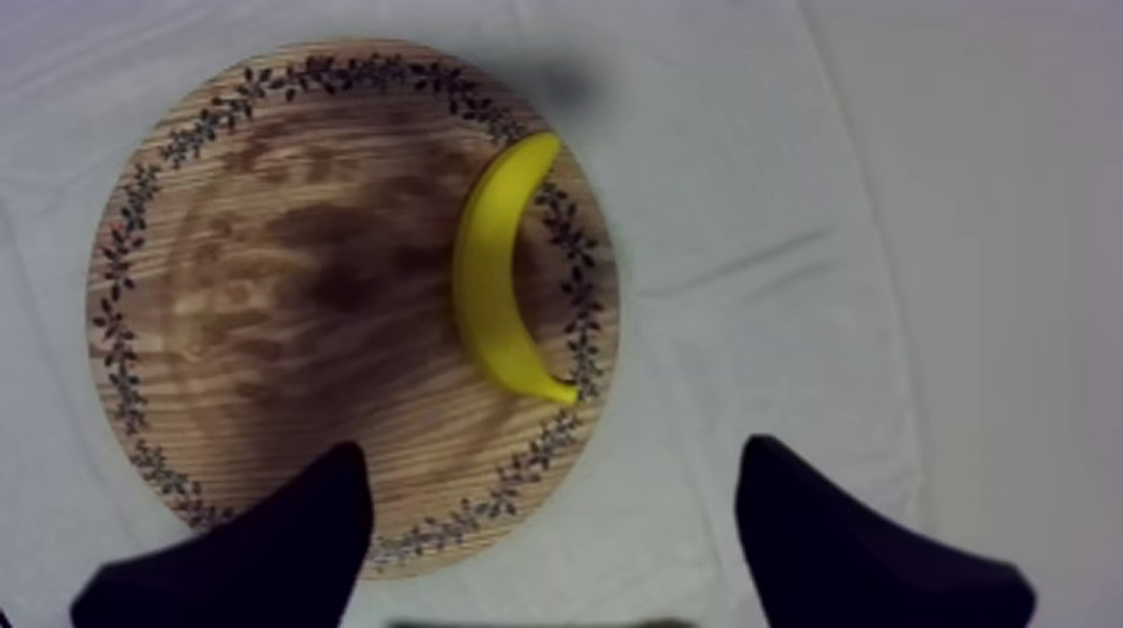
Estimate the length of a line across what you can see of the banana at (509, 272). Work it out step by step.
True size ≈ 12.7 cm
Edges: (501, 154), (519, 394)
Size in pixels = √((519 − 501)² + (394 − 154)²) = 241 px
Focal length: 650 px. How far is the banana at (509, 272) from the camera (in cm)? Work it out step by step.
Distance from the camera = focal length × true size ÷ size in pixels = 650 × 12.7 ÷ 241 = 34.3 cm
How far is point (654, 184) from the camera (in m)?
0.388
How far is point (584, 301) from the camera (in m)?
0.368
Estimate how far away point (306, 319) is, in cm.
33.1
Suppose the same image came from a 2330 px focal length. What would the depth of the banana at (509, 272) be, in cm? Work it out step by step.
Distance from the camera = focal length × true size ÷ size in pixels = 2330 × 12.7 ÷ 241 = 122.8 cm
